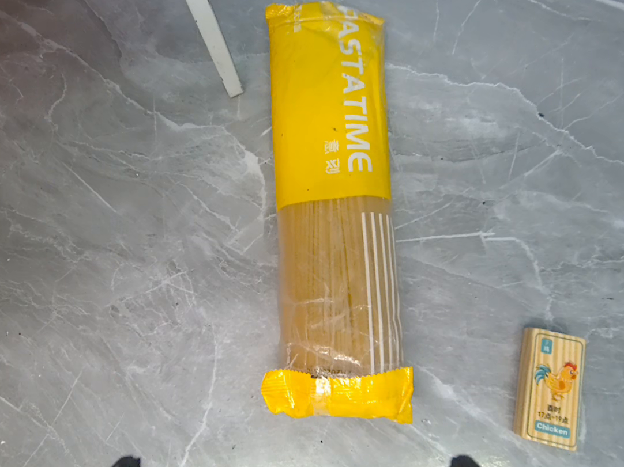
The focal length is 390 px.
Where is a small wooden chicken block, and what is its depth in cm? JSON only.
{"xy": [550, 377], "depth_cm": 22.6}
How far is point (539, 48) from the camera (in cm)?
28.4
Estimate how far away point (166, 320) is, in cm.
27.4
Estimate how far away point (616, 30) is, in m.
0.281
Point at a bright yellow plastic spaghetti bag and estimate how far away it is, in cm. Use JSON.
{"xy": [346, 377], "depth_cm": 21.5}
